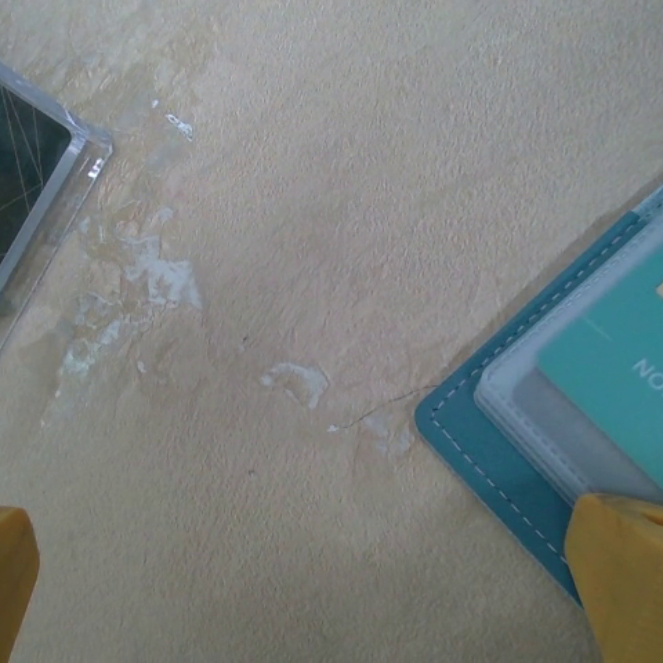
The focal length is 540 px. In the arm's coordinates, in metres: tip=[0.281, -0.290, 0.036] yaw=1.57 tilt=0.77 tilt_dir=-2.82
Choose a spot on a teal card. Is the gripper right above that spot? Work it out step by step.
Teal card: at (648, 359)
Spot straight below the gripper: (323, 516)
Offset right in the image ≈ 0.061 m
Offset up in the image ≈ 0.028 m
Image right, in the arm's axes = (cos(yaw), sin(yaw)) = (cos(1.57), sin(1.57)) = (0.001, 1.000)
Image up, in the arm's axes = (-sin(yaw), cos(yaw)) = (-1.000, 0.001)
Move = offset right * image right + offset up * image up = 0.061 * (0.001, 1.000) + 0.028 * (-1.000, 0.001) = (-0.028, 0.061) m
Target = tip + move = (0.281, -0.290) + (-0.028, 0.061) = (0.253, -0.229) m
Length of the move = sqrt((-0.028)^2 + 0.061^2) = 0.067 m
Lined up (within 0.02 m)? 0.067 >= 0.02, so no
